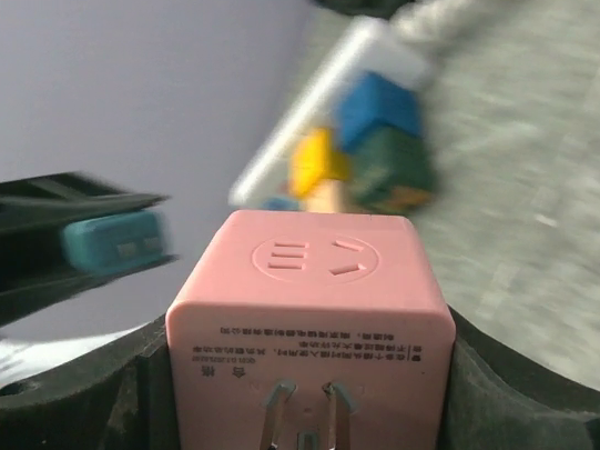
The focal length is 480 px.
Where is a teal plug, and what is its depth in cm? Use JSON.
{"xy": [112, 242], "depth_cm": 24.7}
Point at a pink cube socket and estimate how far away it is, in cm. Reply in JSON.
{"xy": [309, 297], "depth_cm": 9.5}
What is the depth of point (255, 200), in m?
0.620
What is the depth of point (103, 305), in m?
0.801
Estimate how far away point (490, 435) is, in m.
0.076
